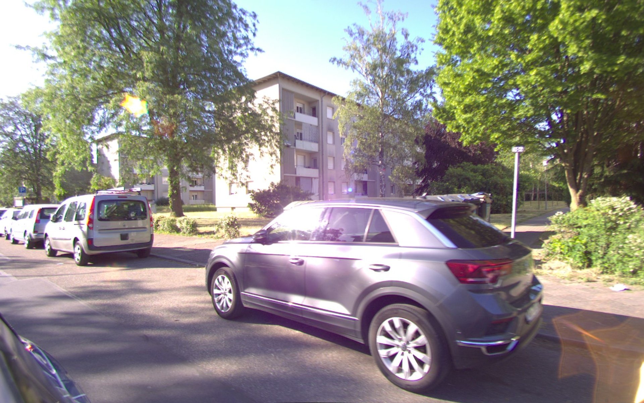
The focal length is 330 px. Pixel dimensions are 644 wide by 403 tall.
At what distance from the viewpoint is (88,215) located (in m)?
8.27

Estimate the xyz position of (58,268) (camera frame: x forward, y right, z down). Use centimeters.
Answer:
(773, -597, 154)

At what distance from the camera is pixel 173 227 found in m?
15.7

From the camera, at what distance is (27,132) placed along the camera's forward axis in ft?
149

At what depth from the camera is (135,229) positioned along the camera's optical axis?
354 inches

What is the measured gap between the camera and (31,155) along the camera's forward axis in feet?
151

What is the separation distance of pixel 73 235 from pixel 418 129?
76.1 ft

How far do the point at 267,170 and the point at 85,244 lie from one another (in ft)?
81.8

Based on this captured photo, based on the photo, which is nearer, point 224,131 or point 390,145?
point 224,131

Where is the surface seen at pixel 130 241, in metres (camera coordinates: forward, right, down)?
(8.86, -4.94, 1.07)

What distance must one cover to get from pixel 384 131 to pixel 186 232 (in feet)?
62.5

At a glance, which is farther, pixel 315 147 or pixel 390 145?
pixel 315 147

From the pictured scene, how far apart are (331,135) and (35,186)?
47.6 metres

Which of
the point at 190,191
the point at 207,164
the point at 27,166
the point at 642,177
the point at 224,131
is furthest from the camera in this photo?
the point at 190,191

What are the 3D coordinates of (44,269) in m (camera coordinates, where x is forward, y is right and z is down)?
(7.60, -6.20, 1.53)

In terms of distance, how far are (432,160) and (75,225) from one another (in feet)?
121

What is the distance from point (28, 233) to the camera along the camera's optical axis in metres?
11.9

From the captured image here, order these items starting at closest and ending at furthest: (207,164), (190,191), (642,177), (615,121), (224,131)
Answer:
(615,121) → (642,177) → (207,164) → (224,131) → (190,191)

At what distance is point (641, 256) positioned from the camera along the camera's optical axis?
18.3 ft

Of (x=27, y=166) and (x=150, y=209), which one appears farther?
(x=27, y=166)

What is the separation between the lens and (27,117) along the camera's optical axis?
47.2m

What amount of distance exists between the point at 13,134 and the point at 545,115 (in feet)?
198

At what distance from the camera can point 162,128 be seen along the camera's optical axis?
18.4 meters
